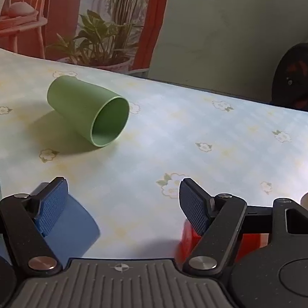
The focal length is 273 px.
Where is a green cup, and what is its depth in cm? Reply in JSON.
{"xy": [89, 111], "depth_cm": 31.5}
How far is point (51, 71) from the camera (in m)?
0.485
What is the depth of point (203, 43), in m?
1.380
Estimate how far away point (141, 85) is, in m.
0.499
